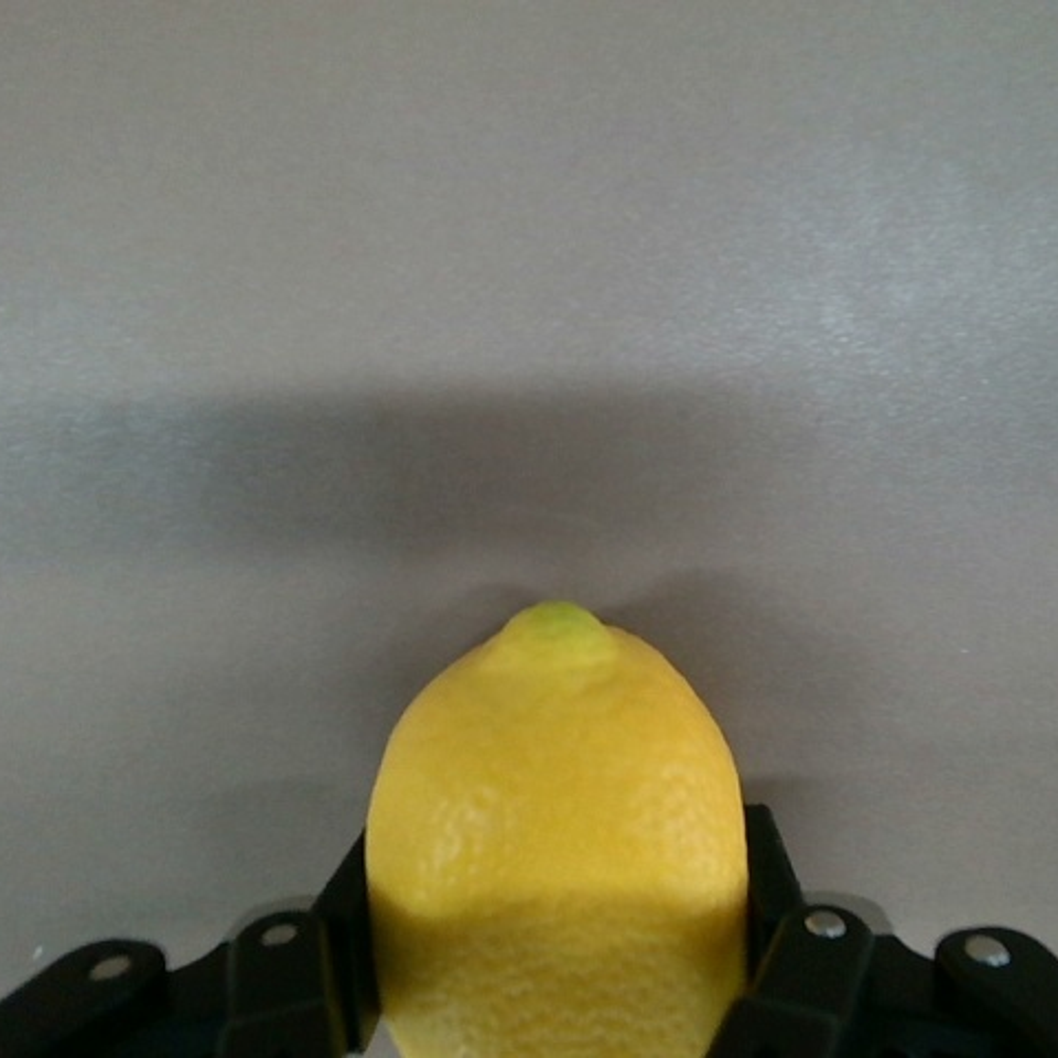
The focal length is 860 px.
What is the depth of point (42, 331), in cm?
15.3
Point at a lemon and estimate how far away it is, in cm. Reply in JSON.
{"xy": [558, 832], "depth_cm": 11.1}
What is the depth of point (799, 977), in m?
0.101
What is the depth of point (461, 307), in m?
0.150
